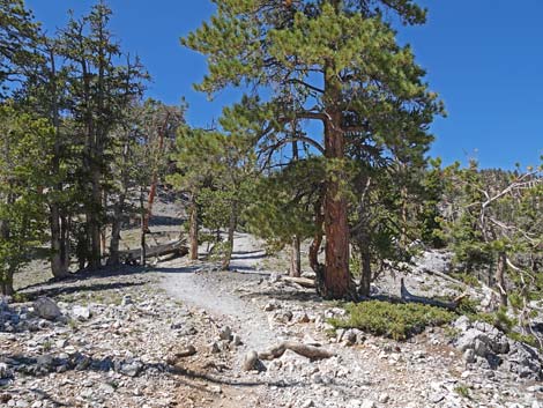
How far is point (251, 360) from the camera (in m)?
7.145
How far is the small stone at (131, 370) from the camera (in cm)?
620.7
